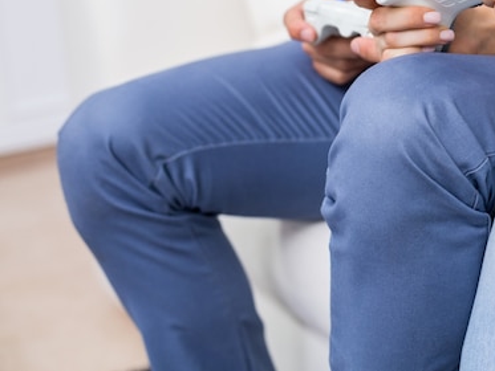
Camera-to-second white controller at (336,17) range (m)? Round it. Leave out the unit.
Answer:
1.7
